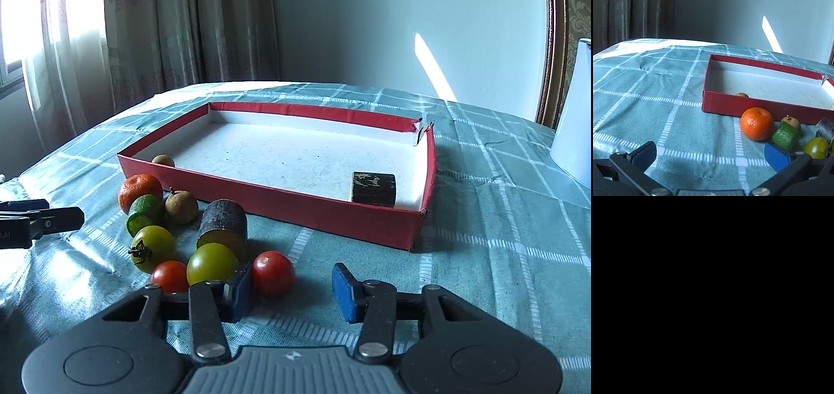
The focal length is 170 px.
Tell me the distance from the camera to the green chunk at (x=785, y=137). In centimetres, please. Around 18.6 centimeters.
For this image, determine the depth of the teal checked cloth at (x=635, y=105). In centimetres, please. Around 24.3 centimeters.
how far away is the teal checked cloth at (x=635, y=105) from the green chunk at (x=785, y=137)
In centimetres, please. Around 21.4 centimeters.
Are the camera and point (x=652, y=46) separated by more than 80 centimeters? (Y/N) N.
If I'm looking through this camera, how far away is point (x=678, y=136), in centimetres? Around 20.1 centimeters.
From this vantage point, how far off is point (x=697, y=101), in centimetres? Around 27.8 centimeters.
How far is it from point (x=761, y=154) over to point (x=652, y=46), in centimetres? Around 51.6 centimeters.
